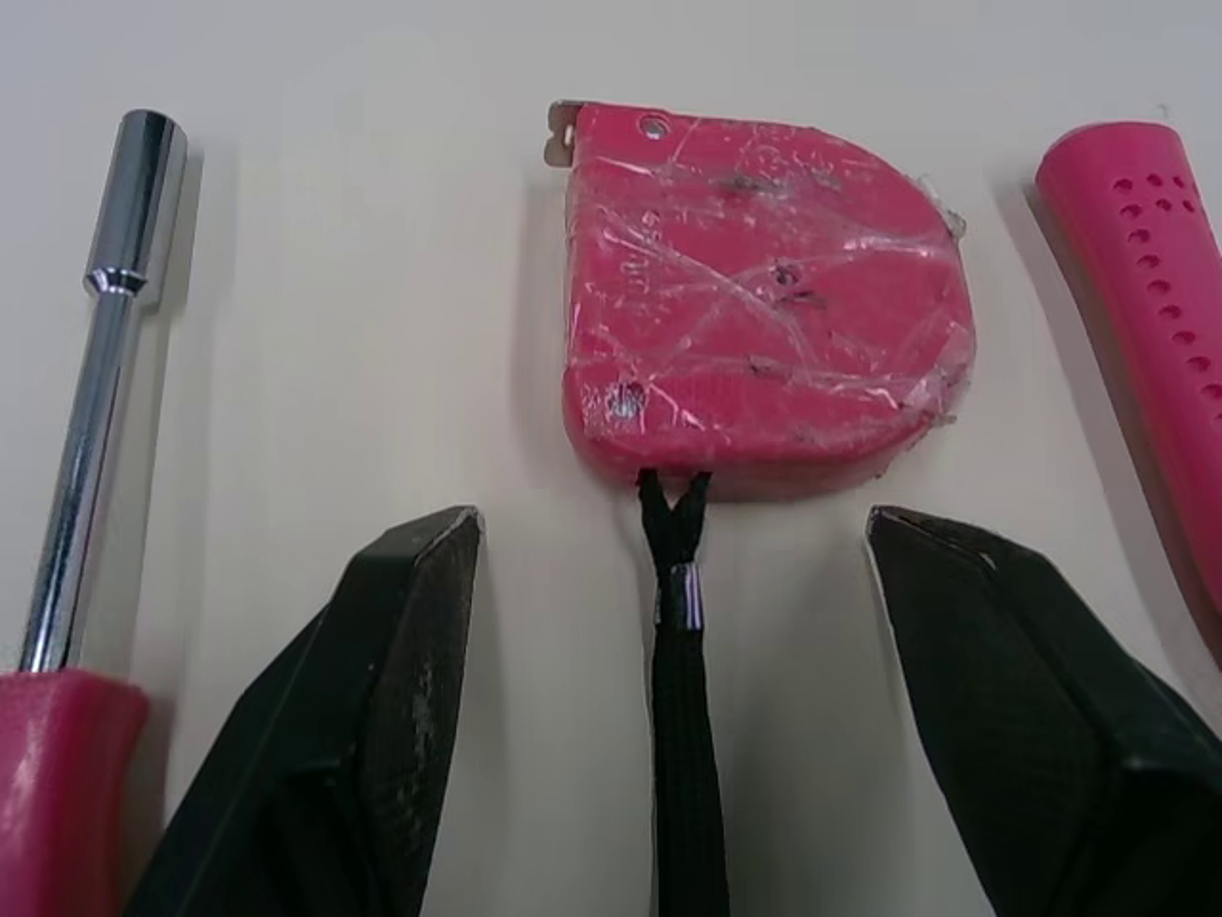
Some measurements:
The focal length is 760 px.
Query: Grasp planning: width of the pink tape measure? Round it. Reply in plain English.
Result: 2 in, roughly.
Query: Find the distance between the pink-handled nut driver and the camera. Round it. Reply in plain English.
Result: Roughly 4 in from the viewpoint.
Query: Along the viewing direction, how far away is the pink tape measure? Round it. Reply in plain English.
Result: Around 4 in.
